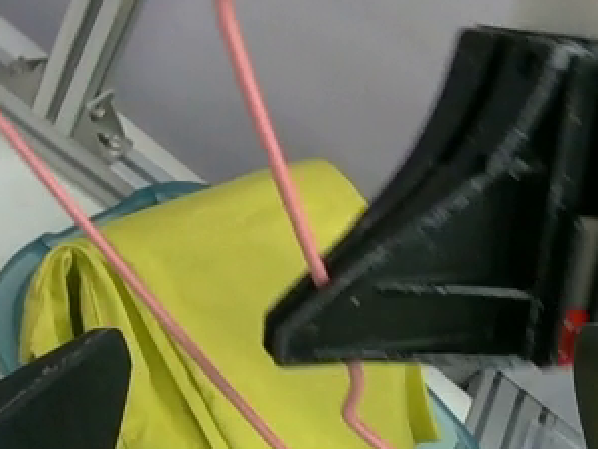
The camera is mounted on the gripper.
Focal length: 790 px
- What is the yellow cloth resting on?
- The yellow cloth is resting on a teal object with a rounded edge.
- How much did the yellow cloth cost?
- Can't tell from the photo.
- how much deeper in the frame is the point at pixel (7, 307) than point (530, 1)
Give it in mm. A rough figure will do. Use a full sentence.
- How much farther the point at pixel (7, 307) is than point (530, 1) from the camera: 234 millimeters.
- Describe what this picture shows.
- Black gripper fingers and thin pink rod-like pieces are seen close up over a yellow cloth on a teal object, with metal framing in the background.
